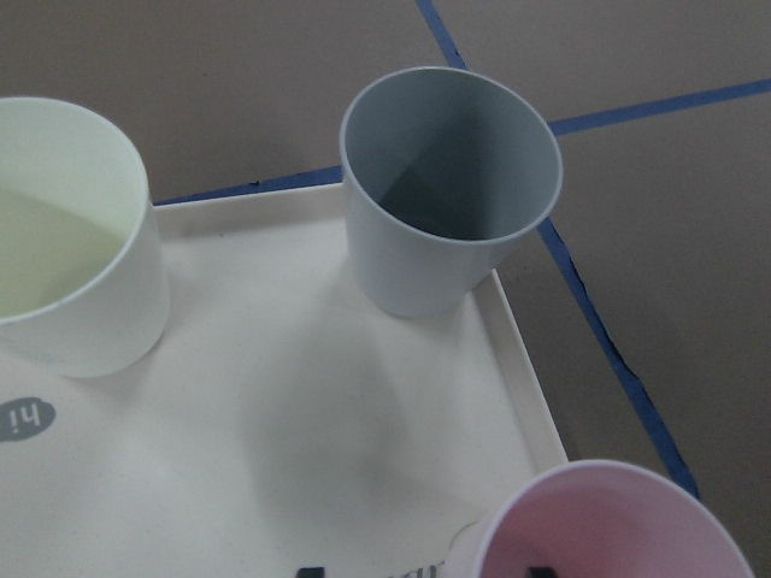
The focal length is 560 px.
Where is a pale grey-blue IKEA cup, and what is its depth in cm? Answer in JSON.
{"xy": [453, 161], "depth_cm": 23.7}
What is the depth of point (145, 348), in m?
0.220
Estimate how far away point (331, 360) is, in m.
0.238
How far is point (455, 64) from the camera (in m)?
0.331
